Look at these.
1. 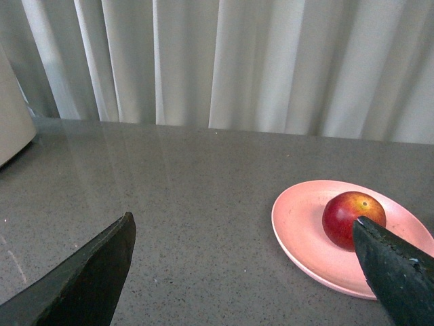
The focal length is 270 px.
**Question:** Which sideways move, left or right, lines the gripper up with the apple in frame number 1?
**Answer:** Right.

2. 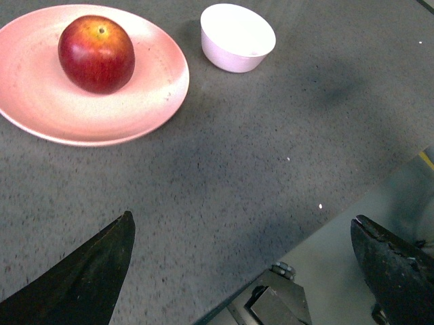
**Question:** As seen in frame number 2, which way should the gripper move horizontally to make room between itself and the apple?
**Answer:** Right.

